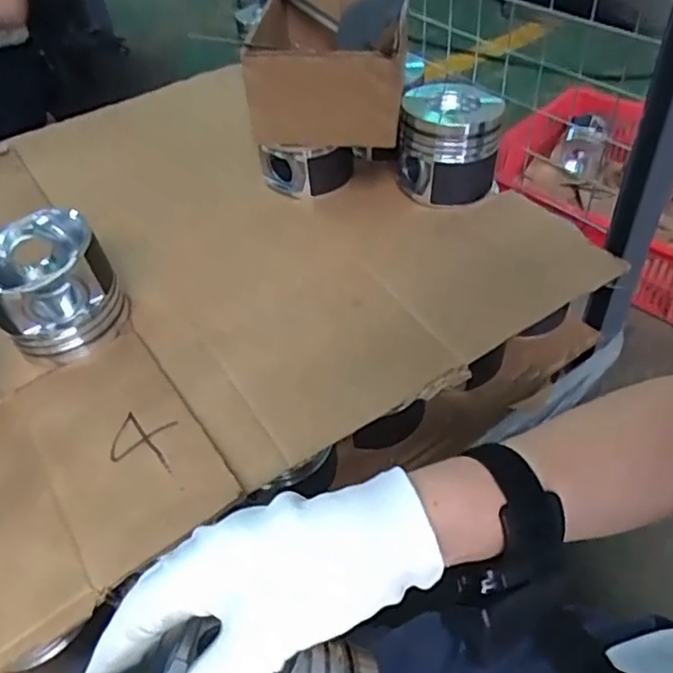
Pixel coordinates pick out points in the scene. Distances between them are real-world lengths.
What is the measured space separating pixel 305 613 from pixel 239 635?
28mm

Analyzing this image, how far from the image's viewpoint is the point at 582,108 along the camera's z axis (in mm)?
1312

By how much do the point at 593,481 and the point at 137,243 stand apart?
53.3cm

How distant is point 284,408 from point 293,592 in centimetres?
26.5

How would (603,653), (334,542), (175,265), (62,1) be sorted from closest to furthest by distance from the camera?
1. (334,542)
2. (603,653)
3. (175,265)
4. (62,1)

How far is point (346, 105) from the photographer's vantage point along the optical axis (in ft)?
1.907

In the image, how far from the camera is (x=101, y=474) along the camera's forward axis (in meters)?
0.479

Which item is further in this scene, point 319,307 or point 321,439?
point 319,307

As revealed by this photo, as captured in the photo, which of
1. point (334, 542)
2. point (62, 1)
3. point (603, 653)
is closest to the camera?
point (334, 542)

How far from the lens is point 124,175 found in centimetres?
77.1

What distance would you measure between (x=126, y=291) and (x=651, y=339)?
92.2 cm

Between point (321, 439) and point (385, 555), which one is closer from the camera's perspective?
point (385, 555)

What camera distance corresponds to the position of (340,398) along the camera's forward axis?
53.1 cm

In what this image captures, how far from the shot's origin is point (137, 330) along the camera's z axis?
590 millimetres

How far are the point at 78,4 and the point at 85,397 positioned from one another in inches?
47.22

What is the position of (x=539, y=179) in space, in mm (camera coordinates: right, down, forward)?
(439, -341, 1333)

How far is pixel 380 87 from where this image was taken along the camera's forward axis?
55.8cm

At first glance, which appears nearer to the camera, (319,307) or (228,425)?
(228,425)

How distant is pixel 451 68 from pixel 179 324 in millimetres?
1315

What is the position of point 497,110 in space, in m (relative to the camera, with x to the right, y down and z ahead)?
(0.164, -0.231, 0.631)

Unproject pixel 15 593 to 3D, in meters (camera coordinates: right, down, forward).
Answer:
(-0.227, 0.182, 0.426)

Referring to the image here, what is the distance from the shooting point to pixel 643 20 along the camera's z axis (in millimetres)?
1789

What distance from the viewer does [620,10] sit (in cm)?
182.5
